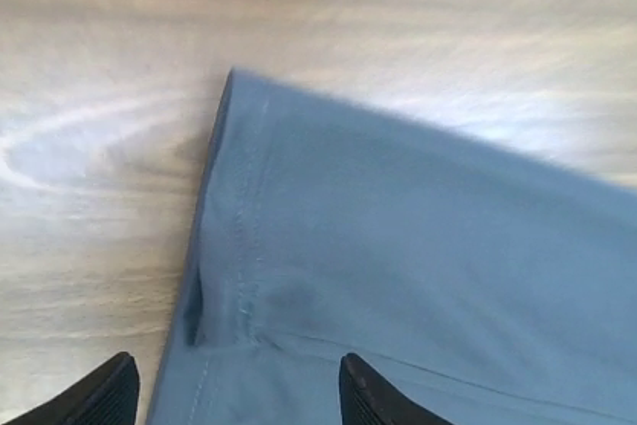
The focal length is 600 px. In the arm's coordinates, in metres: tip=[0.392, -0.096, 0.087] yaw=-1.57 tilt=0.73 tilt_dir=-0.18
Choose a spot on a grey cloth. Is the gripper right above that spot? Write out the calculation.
Grey cloth: pixel (556, 308)
Where the gripper would land: (212, 310)
Offset right in the picture ≈ 0.141 m
Offset up in the picture ≈ -0.004 m
Picture right, in the arm's axes = (cos(yaw), sin(yaw)) = (cos(-1.57), sin(-1.57)) = (0.001, -1.000)
Picture up, in the arm's axes = (-sin(yaw), cos(yaw)) = (1.000, 0.001)
Move = offset right × picture right + offset up × picture up = 0.141 × (0.001, -1.000) + (-0.004) × (1.000, 0.001) = (-0.004, -0.141) m
Goal = tip + move = (0.392, -0.096) + (-0.004, -0.141) = (0.388, -0.237) m
Length of the move = √((-0.004)² + (-0.141)²) = 0.141 m
Lined up (within 0.02 m)? 0.141 ≥ 0.02, so no
